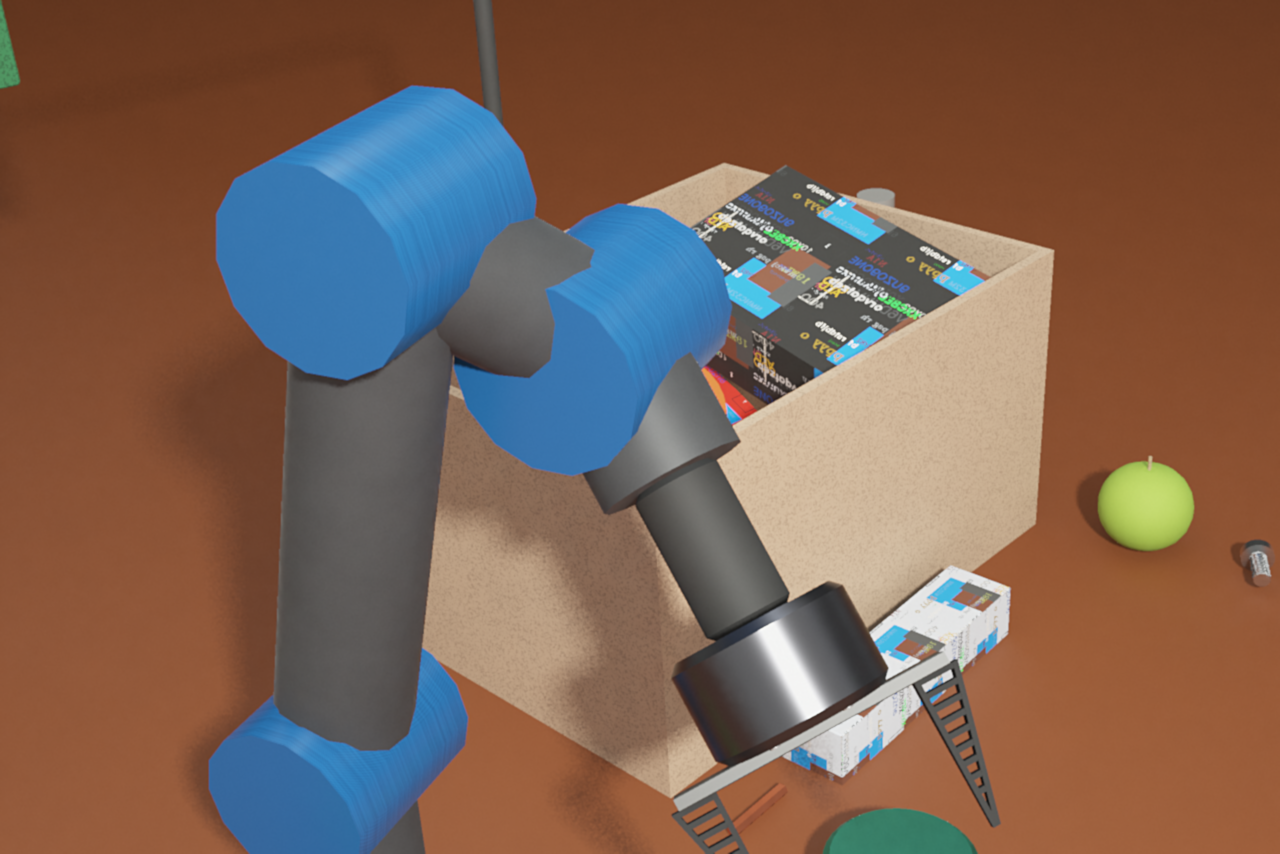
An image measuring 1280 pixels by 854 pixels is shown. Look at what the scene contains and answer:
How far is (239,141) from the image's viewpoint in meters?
2.16

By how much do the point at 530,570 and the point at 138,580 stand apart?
0.39 metres

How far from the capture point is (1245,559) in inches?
46.92

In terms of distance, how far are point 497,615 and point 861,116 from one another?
1210 millimetres

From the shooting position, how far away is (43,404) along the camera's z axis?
5.021 feet

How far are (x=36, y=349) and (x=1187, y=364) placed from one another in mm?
1070

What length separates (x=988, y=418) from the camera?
1165 mm

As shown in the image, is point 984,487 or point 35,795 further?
point 984,487

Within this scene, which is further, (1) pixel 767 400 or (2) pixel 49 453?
(2) pixel 49 453

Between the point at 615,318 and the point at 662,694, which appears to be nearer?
the point at 615,318

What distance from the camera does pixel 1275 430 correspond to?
1.37 m

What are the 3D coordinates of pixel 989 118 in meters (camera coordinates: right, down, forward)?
(0.428, -0.378, 2.082)

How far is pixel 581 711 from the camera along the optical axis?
1052 mm

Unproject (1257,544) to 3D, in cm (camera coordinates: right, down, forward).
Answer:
(43.1, 8.2, 118.5)

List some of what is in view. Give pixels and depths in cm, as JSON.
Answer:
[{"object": "bolt", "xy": [1258, 560], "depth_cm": 117.8}]

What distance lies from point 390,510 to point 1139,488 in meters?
0.67

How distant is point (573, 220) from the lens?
6.093ft

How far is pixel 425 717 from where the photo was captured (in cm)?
81.5
